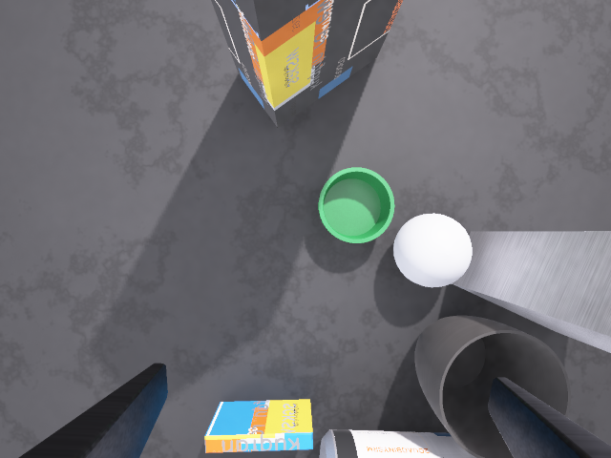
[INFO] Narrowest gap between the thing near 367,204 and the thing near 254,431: 103mm
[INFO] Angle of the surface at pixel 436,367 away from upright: 1 degree
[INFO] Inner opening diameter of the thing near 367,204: 39mm
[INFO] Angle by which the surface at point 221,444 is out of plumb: 90 degrees
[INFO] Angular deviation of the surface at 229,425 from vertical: 0 degrees
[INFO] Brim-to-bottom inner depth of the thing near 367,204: 16mm
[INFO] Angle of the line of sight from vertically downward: 1 degree
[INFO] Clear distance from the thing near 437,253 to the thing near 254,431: 97mm
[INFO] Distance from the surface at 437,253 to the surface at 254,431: 136mm
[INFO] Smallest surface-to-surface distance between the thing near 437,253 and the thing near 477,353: 19mm
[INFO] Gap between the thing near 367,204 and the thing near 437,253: 7mm
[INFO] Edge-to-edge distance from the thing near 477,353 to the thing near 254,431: 63mm
